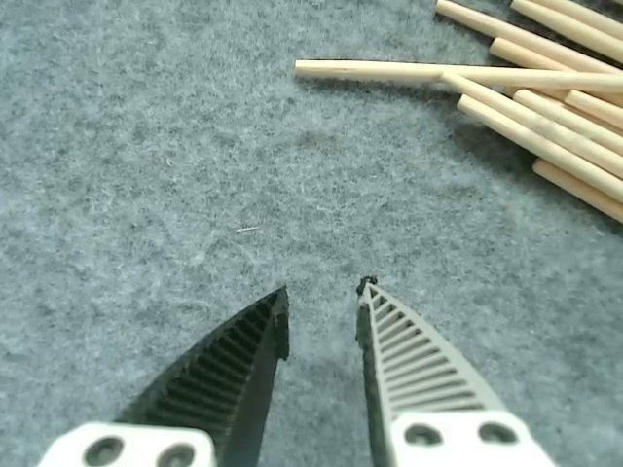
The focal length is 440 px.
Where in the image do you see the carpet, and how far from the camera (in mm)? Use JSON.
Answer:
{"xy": [147, 145], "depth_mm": 153}

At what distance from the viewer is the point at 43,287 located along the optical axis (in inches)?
5.80

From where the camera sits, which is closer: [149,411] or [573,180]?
[149,411]

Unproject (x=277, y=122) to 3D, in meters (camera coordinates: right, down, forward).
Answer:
(-0.012, -0.039, 0.152)

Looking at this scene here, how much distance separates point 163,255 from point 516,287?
115 millimetres

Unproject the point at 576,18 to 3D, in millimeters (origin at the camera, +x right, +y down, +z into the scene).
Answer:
(90, -73, 148)

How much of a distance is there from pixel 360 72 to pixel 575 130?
7.2cm

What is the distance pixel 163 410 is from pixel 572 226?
0.131m

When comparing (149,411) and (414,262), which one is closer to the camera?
(149,411)

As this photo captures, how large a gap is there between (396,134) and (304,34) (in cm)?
4.9

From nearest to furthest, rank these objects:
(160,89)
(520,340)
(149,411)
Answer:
(149,411), (520,340), (160,89)

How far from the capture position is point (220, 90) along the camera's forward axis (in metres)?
0.155

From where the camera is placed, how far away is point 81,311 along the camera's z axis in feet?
0.476

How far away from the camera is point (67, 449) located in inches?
2.76

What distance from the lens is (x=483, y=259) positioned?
141mm

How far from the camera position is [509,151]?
0.480 feet

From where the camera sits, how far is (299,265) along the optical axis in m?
0.143

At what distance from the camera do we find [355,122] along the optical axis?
0.151 meters
